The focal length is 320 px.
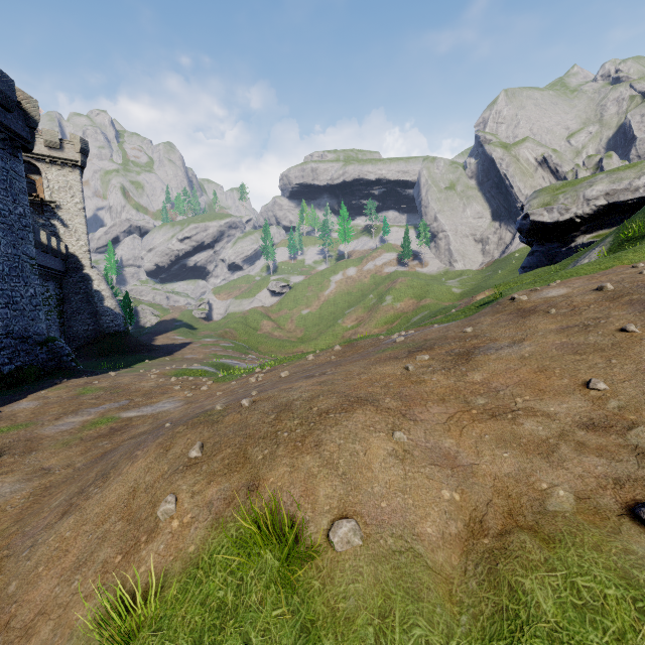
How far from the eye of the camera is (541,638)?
2316 mm

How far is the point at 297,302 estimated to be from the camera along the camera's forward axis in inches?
3137

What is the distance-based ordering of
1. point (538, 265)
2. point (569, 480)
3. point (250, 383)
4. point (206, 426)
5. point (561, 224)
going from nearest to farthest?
1. point (569, 480)
2. point (206, 426)
3. point (250, 383)
4. point (561, 224)
5. point (538, 265)

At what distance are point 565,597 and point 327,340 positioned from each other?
6027 centimetres

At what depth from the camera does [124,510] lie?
418 centimetres

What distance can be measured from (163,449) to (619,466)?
5.68 m

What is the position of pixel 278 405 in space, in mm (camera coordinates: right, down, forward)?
(-719, 1364, 5289)

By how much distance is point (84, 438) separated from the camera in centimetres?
937

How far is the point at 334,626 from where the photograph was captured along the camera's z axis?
2.61 metres

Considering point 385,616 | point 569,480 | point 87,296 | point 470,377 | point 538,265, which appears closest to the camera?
point 385,616

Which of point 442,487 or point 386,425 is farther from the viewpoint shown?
point 386,425

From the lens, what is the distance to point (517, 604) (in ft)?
8.25

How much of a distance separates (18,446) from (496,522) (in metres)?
12.1

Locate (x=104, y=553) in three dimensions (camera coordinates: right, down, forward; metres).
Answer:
(-2.52, 2.67, 3.72)

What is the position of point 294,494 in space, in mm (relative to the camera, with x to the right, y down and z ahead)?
(-298, 1845, 3463)

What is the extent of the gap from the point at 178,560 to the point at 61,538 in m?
2.24

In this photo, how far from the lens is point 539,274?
2020 centimetres

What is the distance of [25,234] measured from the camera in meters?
20.0

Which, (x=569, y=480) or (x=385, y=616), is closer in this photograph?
(x=385, y=616)

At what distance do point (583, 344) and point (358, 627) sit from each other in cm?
567

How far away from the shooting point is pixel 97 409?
39.3ft

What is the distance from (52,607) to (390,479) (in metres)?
3.86
